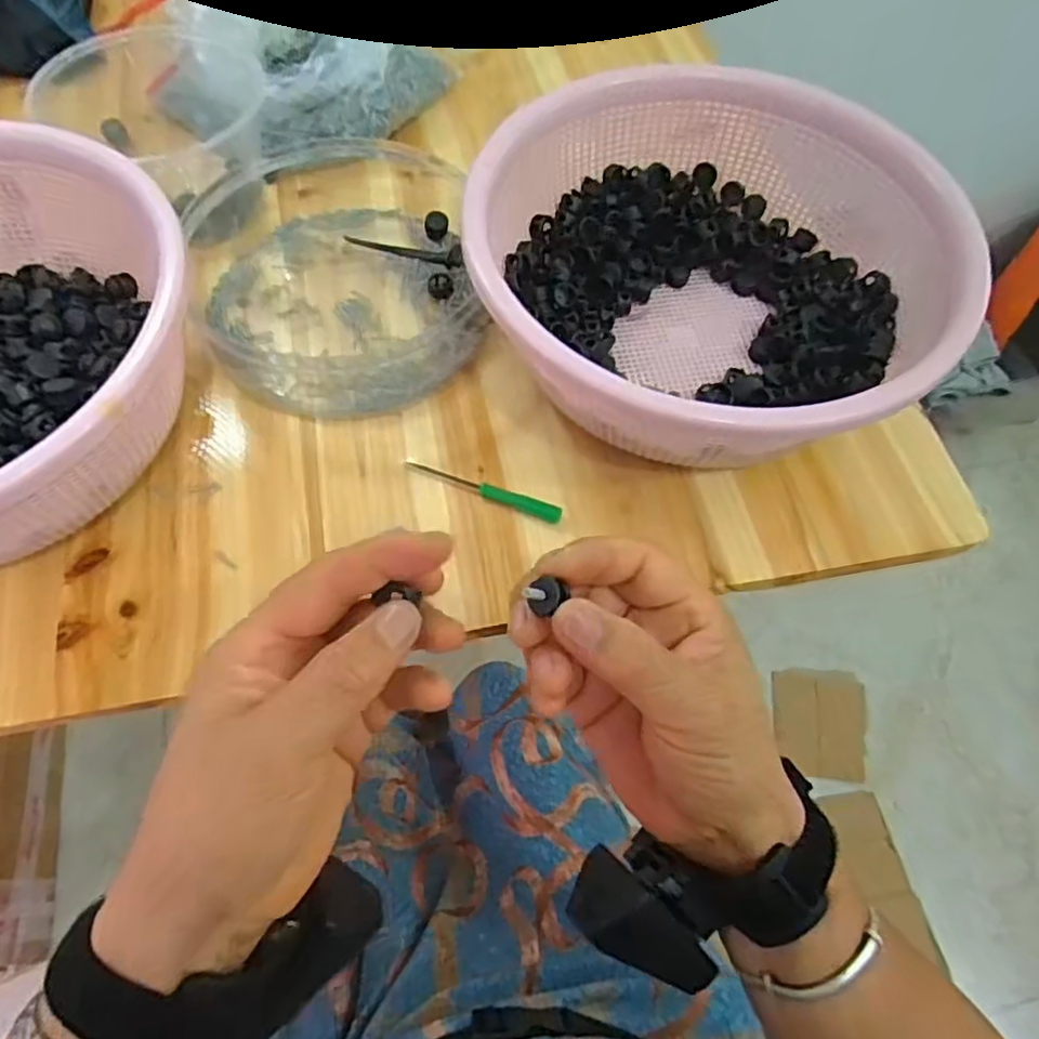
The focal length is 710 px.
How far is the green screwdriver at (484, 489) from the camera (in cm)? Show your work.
Edges: (405, 462), (562, 517)
Actual size parallel to the image plane ≈ 9.8 cm
Apparent size = √((562 - 405)² + (517 - 462)²) = 166 px
Distance = focal length × actual size / apparent size = 710 × 9.8 / 166 = 41.9 cm
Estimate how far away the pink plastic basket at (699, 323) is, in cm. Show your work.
Edges: (466, 266), (989, 266)
Actual size parallel to the image plane ≈ 30.8 cm
Apparent size = 989 - 466 = 523 px
Distance = focal length × actual size / apparent size = 710 × 30.8 / 523 = 41.8 cm
